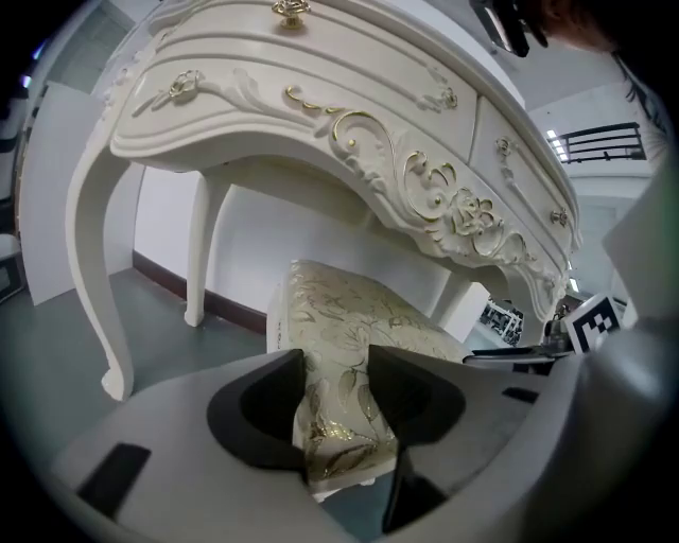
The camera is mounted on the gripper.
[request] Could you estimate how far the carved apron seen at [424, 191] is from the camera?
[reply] 4 in
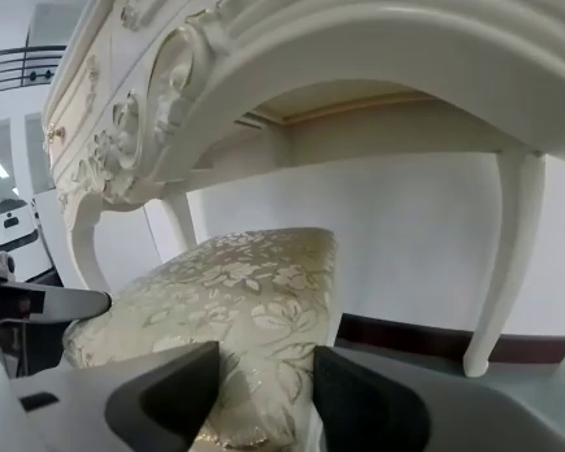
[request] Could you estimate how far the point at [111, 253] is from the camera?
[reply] 34 in
